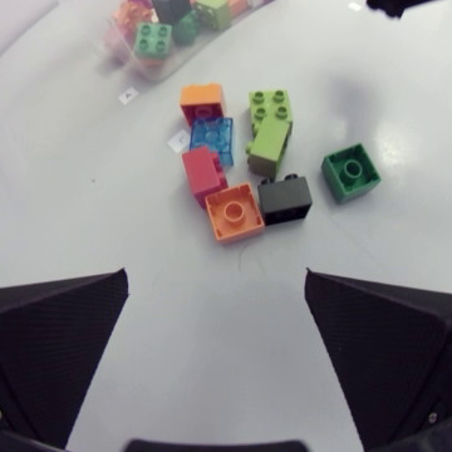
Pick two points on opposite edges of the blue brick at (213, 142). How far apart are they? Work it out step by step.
Physical span ≈ 3.0 cm
Opposite edges: (191, 142), (231, 142)
Span in the image = 231 - 191 = 40 px
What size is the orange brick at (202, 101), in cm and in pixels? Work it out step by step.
Physical span ≈ 3.3 cm
Opposite edges: (180, 107), (223, 96)
Span in the image = √((223 - 180)² + (107 - 96)²) = 44 px
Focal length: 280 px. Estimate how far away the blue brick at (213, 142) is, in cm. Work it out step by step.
Depth = focal length × physical span / span in the image = 280 × 3.0 / 40 = 21.0 cm
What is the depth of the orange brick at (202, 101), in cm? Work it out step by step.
Depth = focal length × physical span / span in the image = 280 × 3.3 / 44 = 21.0 cm
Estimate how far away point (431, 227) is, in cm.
17.5
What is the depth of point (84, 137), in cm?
25.3
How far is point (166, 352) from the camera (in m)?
0.181
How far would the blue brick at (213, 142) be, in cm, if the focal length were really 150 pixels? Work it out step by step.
Depth = focal length × physical span / span in the image = 150 × 3.0 / 40 = 11.2 cm
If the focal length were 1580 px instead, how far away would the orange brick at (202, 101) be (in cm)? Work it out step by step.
Depth = focal length × physical span / span in the image = 1580 × 3.3 / 44 = 118.5 cm
